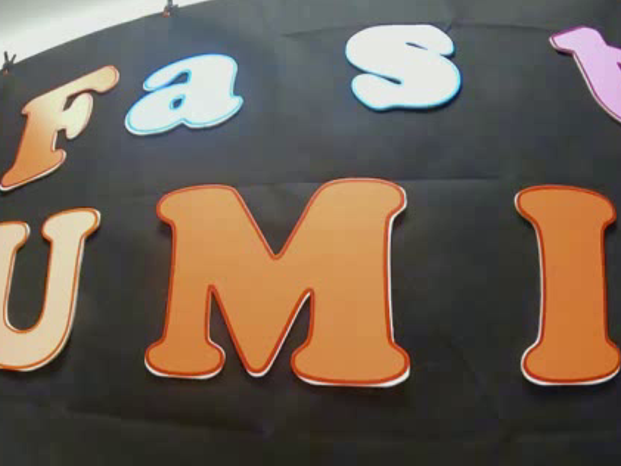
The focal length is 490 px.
the surface at 550,42 or the surface at 294,285 in front	the surface at 294,285
the surface at 267,86 camera depth	31.5 inches
camera depth of the surface at 263,292	24.1 inches
excess range of the surface at 92,275 relative to the surface at 208,438	4.9 inches
the surface at 191,266 range from camera	25.5 inches
